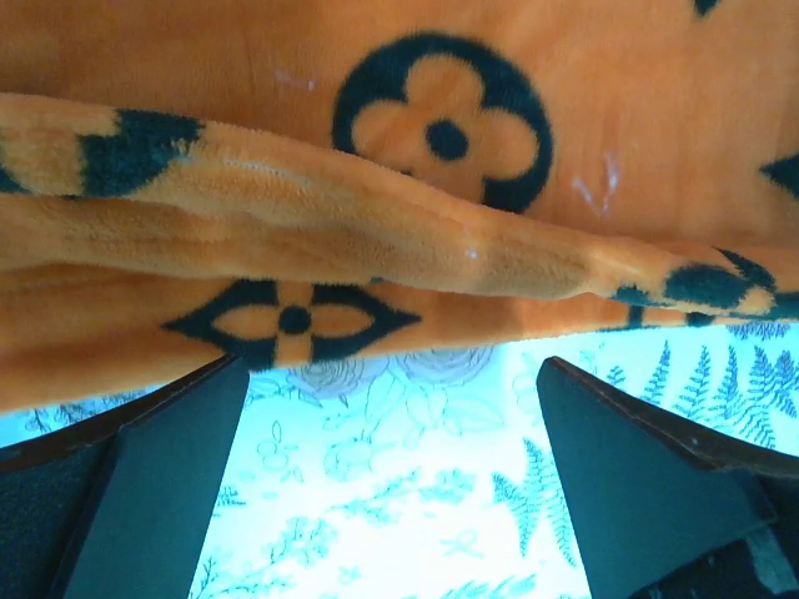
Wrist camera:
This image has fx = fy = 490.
What is the Euclidean distance from the gripper fingertips to the orange fabric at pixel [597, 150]? In cm, please. Digits only. -> 8.8
